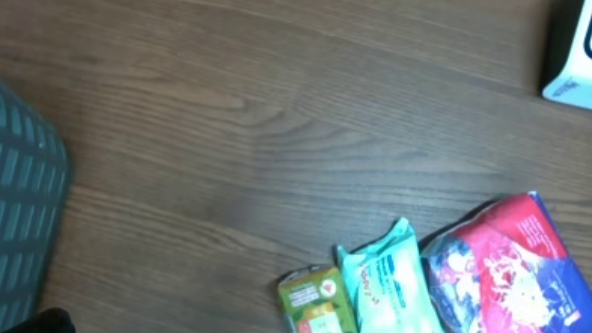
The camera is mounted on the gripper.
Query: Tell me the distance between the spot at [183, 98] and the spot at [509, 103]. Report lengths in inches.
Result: 12.9 inches
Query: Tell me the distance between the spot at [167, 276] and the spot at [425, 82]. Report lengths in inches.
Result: 12.3 inches
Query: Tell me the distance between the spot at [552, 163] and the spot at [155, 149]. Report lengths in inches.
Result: 15.5 inches
